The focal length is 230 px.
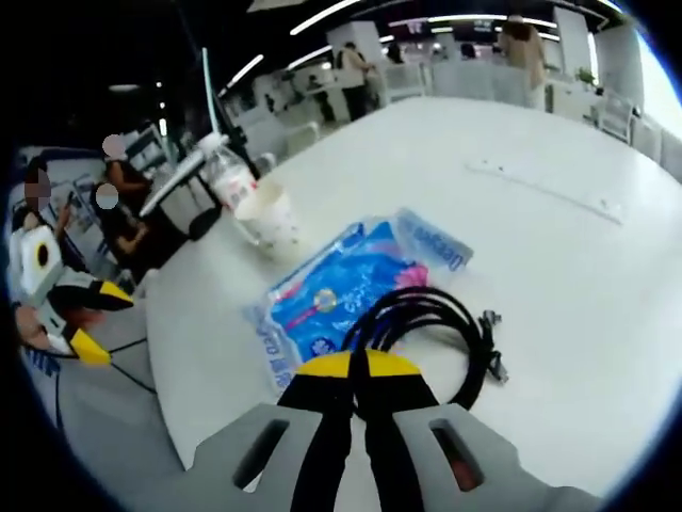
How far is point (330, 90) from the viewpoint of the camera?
9.603 feet

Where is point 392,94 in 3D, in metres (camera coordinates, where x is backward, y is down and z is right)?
(-2.175, -1.851, 0.496)

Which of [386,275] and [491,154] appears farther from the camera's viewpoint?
[491,154]

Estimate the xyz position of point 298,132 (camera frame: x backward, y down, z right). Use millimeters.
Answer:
(-1622, -958, -419)

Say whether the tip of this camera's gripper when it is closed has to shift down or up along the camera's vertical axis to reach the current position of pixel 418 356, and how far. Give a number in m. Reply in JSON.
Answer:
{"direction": "down", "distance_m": 0.026}

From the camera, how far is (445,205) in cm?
26.5

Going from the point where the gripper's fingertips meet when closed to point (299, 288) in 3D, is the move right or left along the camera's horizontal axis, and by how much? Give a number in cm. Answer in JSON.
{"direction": "left", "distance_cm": 5.3}

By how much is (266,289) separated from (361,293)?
127 millimetres

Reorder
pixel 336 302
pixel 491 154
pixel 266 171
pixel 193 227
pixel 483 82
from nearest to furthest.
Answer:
pixel 336 302, pixel 491 154, pixel 193 227, pixel 483 82, pixel 266 171

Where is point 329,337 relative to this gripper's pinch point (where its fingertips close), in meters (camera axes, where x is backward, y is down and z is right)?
(-0.045, 0.014, -0.028)

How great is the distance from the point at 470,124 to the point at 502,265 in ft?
1.51

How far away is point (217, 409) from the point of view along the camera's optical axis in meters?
0.16

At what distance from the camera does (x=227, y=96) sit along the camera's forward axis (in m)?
2.97

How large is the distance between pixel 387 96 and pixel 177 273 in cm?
272.5

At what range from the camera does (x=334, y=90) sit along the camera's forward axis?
291.3 cm

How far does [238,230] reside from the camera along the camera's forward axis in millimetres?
381

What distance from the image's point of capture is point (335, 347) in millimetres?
168

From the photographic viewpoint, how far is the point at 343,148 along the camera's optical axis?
20.11 inches

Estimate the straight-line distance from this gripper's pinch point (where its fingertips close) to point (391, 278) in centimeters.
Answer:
7.2

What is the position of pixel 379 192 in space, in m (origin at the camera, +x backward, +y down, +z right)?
(-0.325, -0.087, 0.043)

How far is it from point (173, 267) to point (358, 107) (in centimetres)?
341.7

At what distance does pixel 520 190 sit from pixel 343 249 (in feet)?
0.86

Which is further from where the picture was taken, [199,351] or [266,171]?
[266,171]

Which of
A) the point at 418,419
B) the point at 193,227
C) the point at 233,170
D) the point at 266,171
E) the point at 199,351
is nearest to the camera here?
the point at 418,419

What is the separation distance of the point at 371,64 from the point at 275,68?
185.7 cm

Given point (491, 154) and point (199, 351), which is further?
point (491, 154)

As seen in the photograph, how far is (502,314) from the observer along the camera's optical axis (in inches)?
6.05
